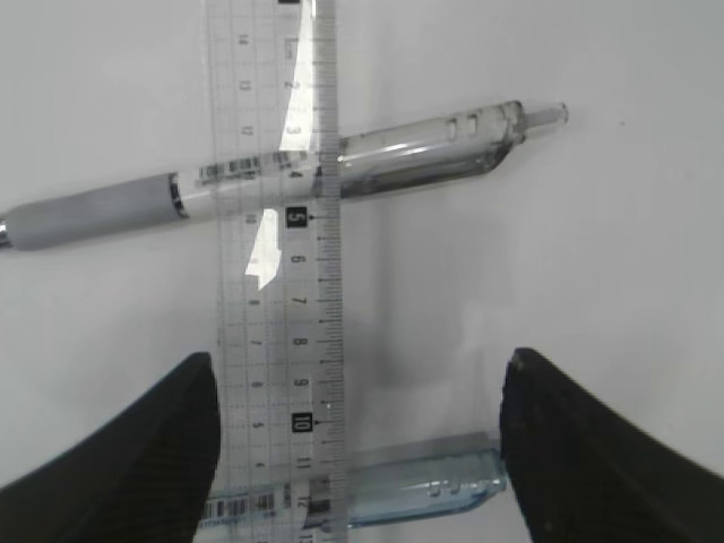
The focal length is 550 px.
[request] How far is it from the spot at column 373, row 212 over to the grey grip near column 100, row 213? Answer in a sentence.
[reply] Measured point to point, the spot at column 373, row 212 and the grey grip near column 100, row 213 are 65 mm apart.
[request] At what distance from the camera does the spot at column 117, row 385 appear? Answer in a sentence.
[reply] The estimated depth of the spot at column 117, row 385 from the camera is 143 mm.
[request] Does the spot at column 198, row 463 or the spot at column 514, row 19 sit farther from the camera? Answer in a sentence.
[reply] Between the spot at column 198, row 463 and the spot at column 514, row 19, the one lying at greater depth is the spot at column 514, row 19.
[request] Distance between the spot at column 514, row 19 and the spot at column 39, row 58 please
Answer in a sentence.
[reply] In the real scene, the spot at column 514, row 19 and the spot at column 39, row 58 are separated by 116 mm, point to point.
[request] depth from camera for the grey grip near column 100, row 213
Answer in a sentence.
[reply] From the viewpoint of this photo, the grey grip near column 100, row 213 is 130 mm away.
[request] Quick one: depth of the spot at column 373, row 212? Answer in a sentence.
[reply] Seen from the camera, the spot at column 373, row 212 lies at a depth of 143 mm.
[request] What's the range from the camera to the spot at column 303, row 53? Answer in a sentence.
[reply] The distance between the camera and the spot at column 303, row 53 comes out to 130 mm.
